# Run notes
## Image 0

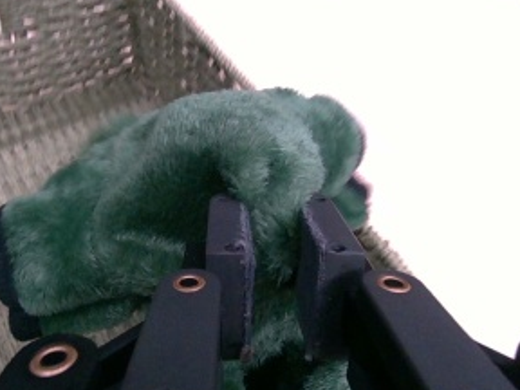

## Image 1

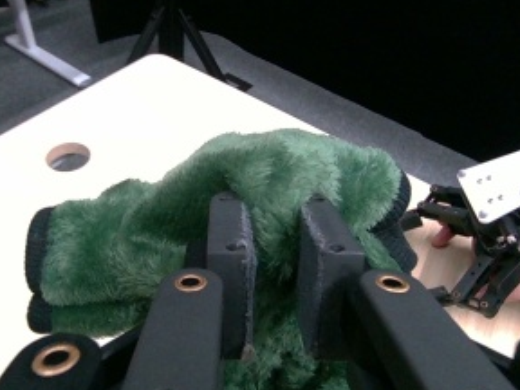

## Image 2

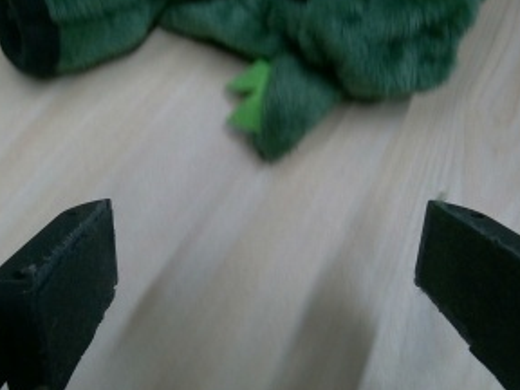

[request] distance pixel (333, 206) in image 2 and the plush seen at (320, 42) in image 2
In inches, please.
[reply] 2.2 in.
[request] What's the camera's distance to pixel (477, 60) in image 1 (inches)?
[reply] 43.7 in.
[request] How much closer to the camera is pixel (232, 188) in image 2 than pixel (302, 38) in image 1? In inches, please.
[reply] 52.6 in.
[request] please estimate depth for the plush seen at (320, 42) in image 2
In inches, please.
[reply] 5.4 in.
